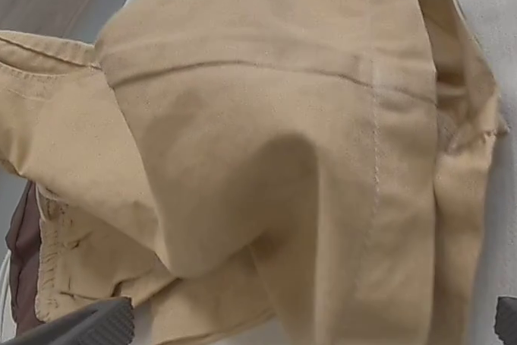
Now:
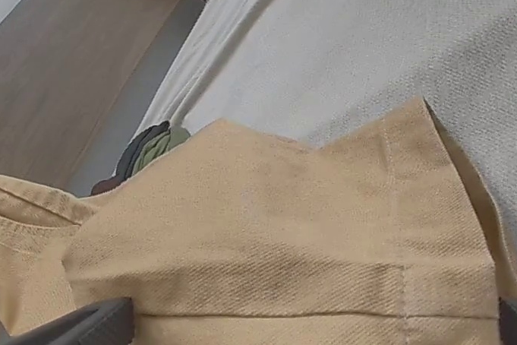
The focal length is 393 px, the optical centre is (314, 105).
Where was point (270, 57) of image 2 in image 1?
out of view
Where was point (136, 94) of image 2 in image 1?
out of view
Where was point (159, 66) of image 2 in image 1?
out of view
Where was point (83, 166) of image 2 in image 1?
hidden
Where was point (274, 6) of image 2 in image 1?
out of view
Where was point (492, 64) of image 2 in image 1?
out of view
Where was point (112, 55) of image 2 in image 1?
out of view
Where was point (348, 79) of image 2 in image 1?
out of view
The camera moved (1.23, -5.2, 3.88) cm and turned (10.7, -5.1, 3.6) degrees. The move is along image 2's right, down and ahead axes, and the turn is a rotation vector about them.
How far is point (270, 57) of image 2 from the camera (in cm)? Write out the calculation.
In image 1: out of view, so can't triangulate
Depth ≈ 42.3 cm
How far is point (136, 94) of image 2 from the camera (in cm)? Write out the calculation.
In image 1: out of view, so can't triangulate
Depth ≈ 106.2 cm
